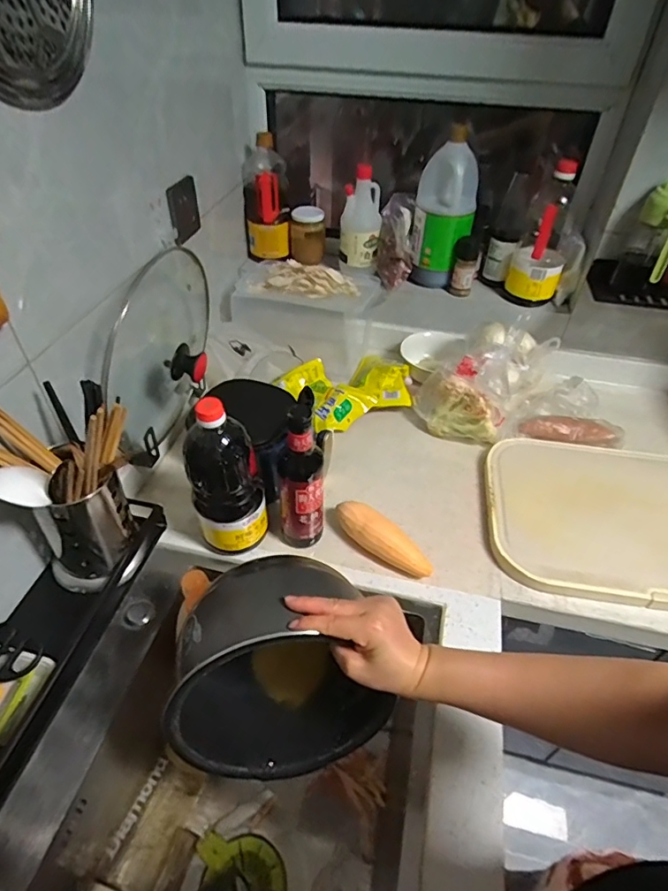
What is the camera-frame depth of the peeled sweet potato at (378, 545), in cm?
75.2
